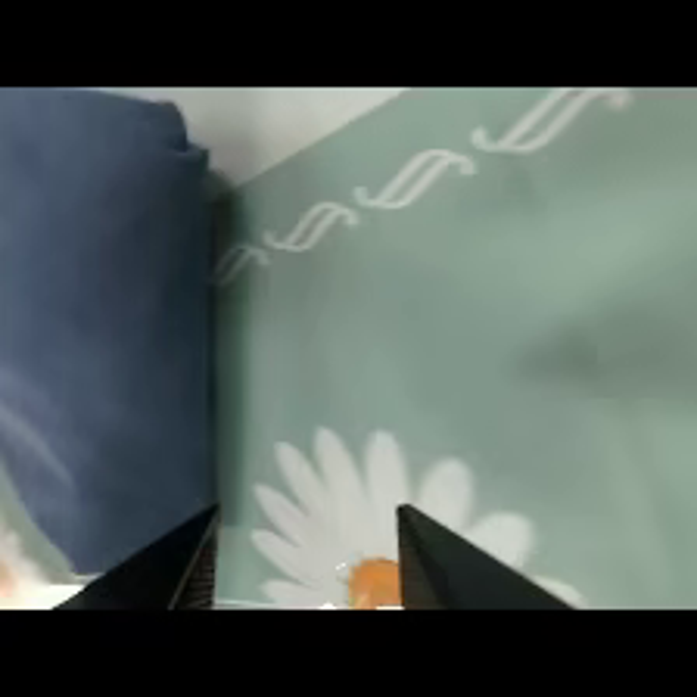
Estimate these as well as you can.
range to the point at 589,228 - 14.9 centimetres
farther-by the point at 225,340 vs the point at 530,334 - 7.7 centimetres
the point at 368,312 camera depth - 19.5 centimetres
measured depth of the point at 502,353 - 17.1 centimetres
